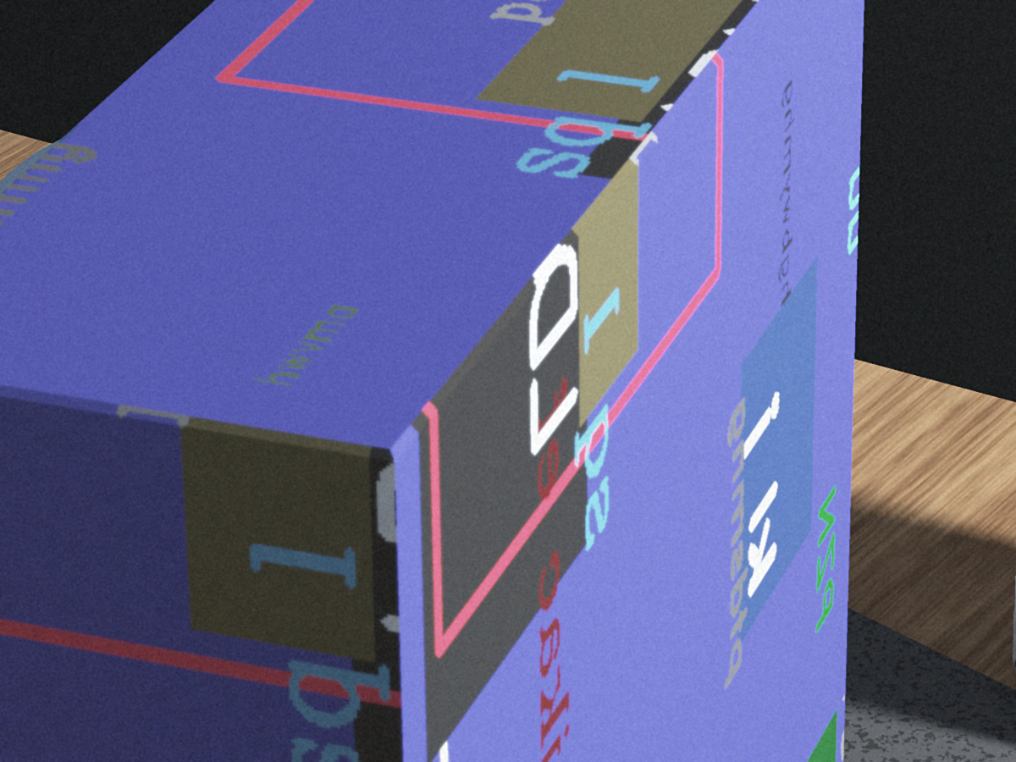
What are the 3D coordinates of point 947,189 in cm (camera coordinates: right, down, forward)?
(11.9, -5.2, 117.2)

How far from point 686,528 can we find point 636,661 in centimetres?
2.0

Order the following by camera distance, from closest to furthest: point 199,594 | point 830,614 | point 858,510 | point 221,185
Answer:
point 199,594 → point 221,185 → point 830,614 → point 858,510

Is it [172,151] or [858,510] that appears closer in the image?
[172,151]

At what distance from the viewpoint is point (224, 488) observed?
1.358 ft

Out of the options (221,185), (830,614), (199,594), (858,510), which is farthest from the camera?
(858,510)

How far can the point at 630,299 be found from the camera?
0.47 metres

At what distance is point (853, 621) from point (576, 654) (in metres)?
0.31

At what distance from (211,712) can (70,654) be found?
1.5cm

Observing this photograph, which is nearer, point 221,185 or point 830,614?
point 221,185

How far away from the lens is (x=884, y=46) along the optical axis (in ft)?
3.82

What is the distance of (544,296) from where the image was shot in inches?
17.36

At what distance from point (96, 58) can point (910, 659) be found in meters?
0.61

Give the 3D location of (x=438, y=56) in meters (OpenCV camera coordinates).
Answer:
(-0.008, -0.037, 0.489)

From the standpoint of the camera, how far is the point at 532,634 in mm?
454

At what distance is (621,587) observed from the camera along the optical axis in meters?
0.48

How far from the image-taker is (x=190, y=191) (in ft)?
1.50

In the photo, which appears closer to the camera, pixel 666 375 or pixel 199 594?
pixel 199 594

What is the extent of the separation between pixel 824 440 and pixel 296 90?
109 millimetres

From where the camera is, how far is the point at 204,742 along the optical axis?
429 millimetres

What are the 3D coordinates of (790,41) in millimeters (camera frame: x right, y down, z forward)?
(34, -40, 515)

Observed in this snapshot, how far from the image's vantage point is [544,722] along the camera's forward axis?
1.519ft

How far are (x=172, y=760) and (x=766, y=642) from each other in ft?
0.44
